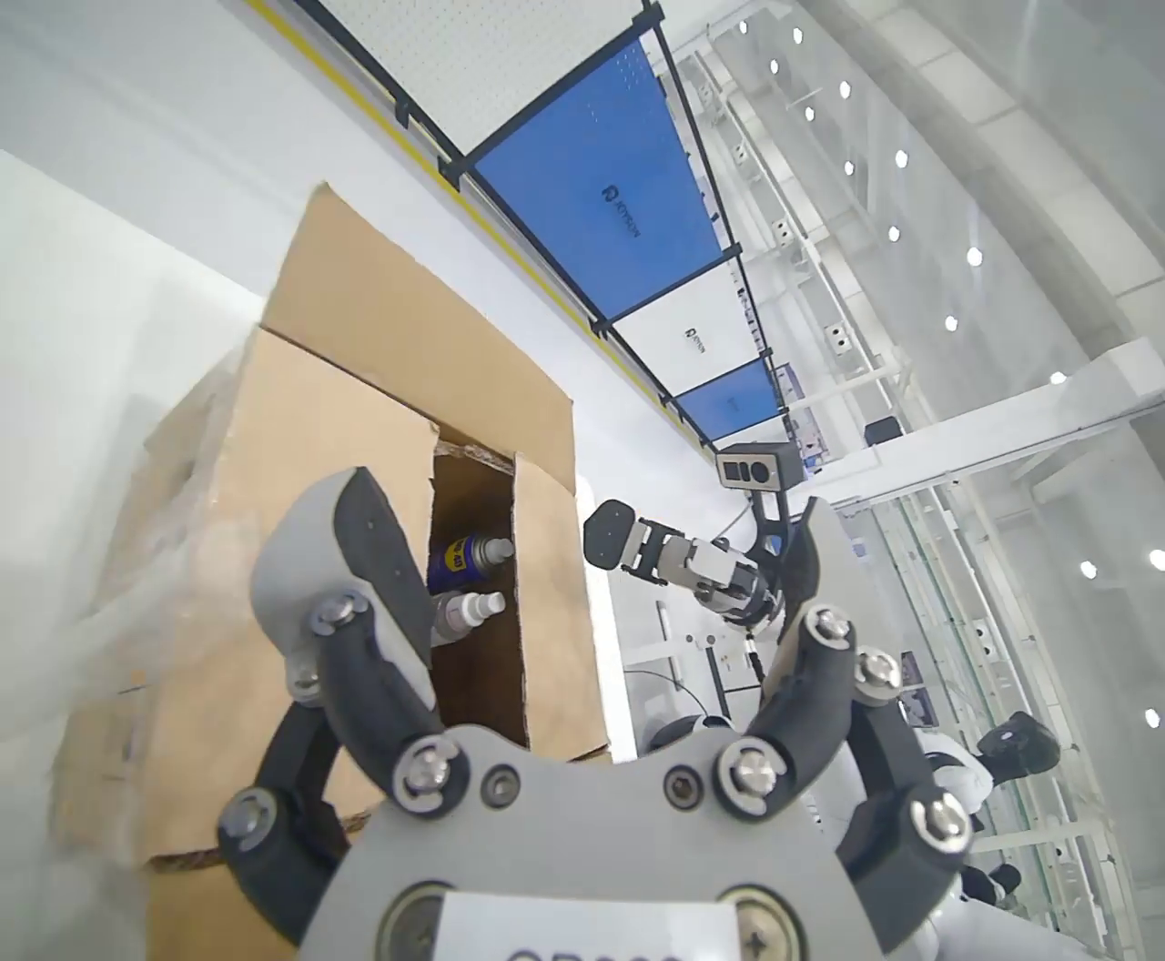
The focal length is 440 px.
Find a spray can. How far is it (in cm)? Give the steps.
Location: (471, 559)
Edges: (462, 538), (476, 582)
Size in pixels = sqrt((476 - 462)**2 + (582 - 538)**2) = 46 px
True size ~ 4.2 cm
Distance = focal length * true size / size in pixels = 440 * 4.2 / 46 = 40.2 cm
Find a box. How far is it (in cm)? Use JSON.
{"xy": [369, 365], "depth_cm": 27.7}
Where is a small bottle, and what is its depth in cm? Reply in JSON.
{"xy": [459, 612], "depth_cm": 32.8}
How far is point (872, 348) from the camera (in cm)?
808.5
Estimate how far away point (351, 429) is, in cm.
24.9
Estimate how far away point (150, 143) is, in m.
0.904
